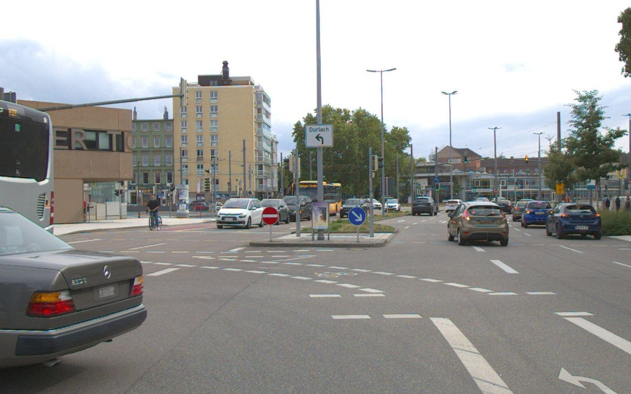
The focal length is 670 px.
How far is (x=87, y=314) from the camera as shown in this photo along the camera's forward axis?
496 cm

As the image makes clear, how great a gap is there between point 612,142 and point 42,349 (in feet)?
111

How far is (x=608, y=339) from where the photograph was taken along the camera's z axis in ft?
24.1

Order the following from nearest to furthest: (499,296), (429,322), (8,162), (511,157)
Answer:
(429,322), (499,296), (8,162), (511,157)

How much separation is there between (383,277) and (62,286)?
887 cm

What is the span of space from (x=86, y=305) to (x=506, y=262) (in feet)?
42.1

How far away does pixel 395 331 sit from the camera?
7782 millimetres

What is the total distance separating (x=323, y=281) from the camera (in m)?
12.5

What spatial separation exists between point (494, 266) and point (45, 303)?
1213 centimetres

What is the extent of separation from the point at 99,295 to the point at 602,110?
34257 millimetres

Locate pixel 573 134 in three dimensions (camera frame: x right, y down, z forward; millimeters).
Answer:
(13288, -3085, 34003)

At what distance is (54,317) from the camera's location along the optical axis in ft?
15.6

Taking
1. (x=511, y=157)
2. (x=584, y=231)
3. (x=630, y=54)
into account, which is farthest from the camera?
(x=511, y=157)

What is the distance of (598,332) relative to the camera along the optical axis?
25.5ft

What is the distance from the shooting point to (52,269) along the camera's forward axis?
4851 mm

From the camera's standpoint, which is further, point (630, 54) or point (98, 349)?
point (630, 54)

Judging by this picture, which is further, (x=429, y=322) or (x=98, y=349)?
(x=429, y=322)

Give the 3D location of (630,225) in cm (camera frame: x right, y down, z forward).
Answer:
(1388, 119, 2903)

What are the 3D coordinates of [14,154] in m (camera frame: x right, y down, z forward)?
(-5.68, -0.76, 12.87)

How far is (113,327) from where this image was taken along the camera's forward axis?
211 inches

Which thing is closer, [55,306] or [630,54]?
[55,306]

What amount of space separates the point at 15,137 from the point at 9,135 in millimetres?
311

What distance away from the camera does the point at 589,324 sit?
8.26m
